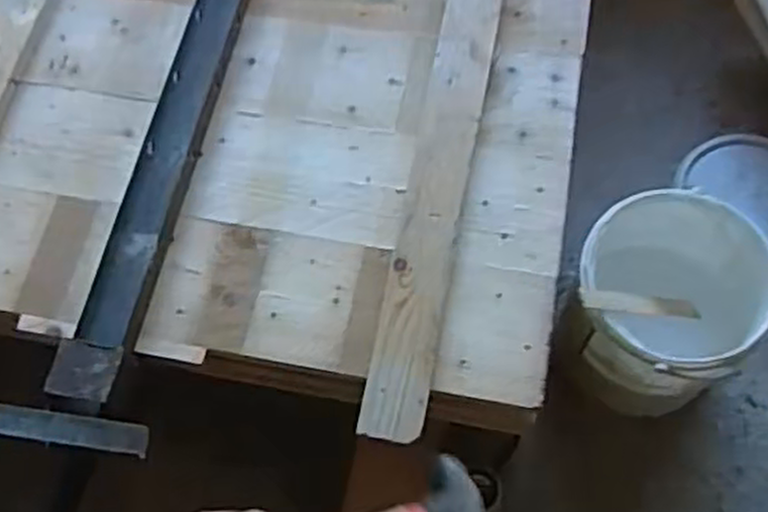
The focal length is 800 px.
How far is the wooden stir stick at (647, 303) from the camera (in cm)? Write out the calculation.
Opposite edges: (581, 300), (696, 309)
Real size: about 11.2 cm
Size in pixels = sqrt((696 - 581)^2 + (309 - 300)^2) = 115 px
Distance from the camera = focal length * real size / size in pixels = 800 * 11.2 / 115 = 77.9 cm
